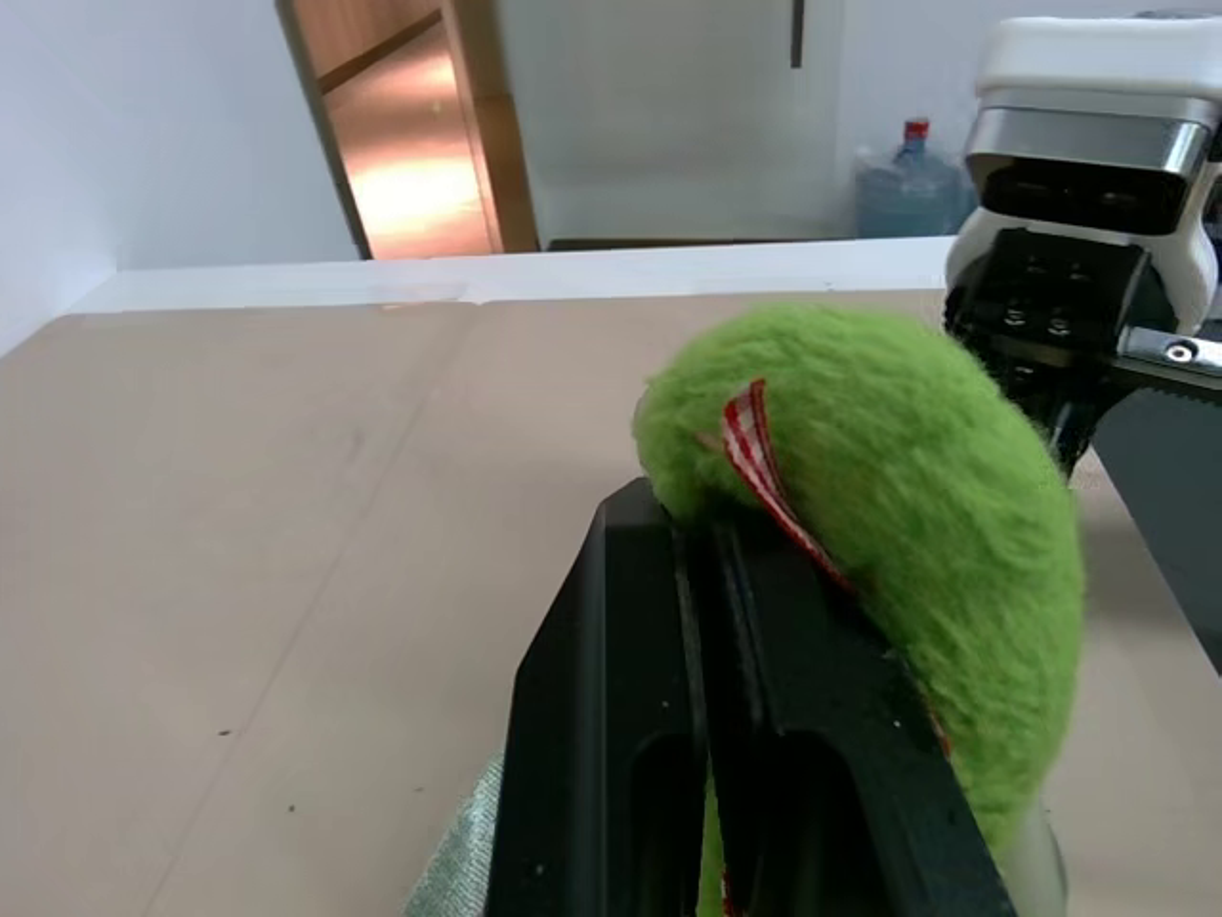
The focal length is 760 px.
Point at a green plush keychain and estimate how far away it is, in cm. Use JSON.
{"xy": [896, 514], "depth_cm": 6.7}
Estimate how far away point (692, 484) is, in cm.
7.6
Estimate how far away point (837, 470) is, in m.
0.070
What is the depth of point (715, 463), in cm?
7.4
